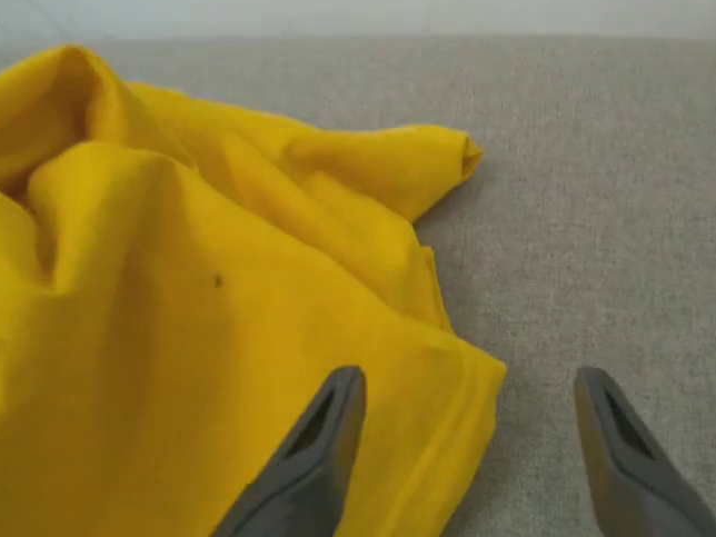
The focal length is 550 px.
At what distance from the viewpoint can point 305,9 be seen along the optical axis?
0.502 m

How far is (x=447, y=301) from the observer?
0.200 metres

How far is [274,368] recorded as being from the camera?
0.142m

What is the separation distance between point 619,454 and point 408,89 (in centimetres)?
25.7

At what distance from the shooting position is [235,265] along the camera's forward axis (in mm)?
146

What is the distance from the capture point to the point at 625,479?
0.073 metres

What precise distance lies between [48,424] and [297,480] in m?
0.065

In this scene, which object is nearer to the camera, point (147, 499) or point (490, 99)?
point (147, 499)

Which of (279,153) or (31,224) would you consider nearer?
(31,224)

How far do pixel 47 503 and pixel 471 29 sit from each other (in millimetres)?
448

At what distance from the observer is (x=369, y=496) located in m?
0.139

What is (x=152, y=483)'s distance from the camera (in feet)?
0.453

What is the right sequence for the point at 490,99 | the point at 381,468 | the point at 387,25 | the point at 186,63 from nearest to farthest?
the point at 381,468
the point at 490,99
the point at 186,63
the point at 387,25

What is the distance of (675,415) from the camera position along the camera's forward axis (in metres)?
0.155

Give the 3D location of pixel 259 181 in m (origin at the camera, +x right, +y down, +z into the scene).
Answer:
(-0.029, -0.026, 0.177)

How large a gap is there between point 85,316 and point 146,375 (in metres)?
0.021

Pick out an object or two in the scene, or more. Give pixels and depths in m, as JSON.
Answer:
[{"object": "stitched hem", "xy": [464, 414], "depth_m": 0.147}]

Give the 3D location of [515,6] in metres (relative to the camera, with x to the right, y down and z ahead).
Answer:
(0.123, -0.208, 0.435)
